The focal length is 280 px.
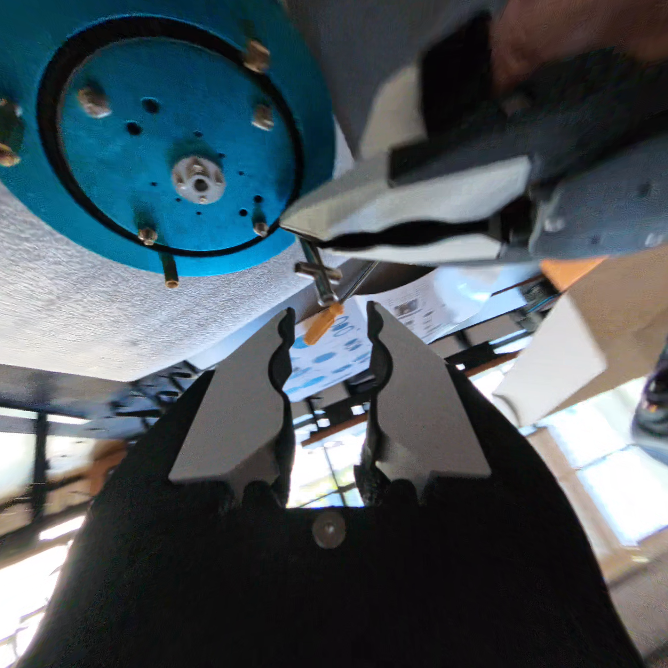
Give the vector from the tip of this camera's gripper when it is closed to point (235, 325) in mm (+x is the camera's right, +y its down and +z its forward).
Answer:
(-94, 5, 118)

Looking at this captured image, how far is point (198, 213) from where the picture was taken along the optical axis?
128mm

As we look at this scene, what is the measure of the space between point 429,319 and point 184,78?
404 mm

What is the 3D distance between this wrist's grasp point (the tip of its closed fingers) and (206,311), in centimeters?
13.1

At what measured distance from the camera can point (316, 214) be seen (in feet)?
0.40

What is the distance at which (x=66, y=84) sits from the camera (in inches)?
3.13

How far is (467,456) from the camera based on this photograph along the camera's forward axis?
0.218 ft

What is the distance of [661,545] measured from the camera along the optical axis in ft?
8.90

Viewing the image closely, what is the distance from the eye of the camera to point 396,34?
0.401ft

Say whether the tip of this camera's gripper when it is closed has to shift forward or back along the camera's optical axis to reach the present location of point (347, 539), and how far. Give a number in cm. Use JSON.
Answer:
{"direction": "back", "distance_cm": 10.4}

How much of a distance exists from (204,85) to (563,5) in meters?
0.11

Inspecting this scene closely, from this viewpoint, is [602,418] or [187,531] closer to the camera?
[187,531]

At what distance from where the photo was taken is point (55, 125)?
86 mm

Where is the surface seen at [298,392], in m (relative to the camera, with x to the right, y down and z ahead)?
(-0.070, 0.116, 0.553)

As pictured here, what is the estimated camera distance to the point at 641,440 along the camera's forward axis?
8.8 cm

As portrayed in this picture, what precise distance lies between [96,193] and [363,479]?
46.2 centimetres

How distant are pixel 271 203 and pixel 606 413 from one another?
4759 millimetres

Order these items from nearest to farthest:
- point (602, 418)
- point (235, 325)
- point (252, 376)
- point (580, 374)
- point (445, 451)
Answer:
point (445, 451) → point (252, 376) → point (235, 325) → point (580, 374) → point (602, 418)

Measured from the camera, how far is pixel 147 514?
0.183 ft

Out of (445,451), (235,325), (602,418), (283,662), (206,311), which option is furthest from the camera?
(602,418)

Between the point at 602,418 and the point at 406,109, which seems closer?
the point at 406,109

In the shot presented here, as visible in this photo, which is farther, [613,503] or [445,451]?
[613,503]

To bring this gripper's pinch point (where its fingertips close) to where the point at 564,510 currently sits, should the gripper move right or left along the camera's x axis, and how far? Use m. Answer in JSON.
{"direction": "right", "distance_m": 0.048}

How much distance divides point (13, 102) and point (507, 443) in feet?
0.53

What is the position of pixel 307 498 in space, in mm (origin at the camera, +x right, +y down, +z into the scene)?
(-299, 1847, 3149)

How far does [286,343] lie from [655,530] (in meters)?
4.67

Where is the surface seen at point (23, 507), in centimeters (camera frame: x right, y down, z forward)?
(-322.4, 180.4, 291.0)
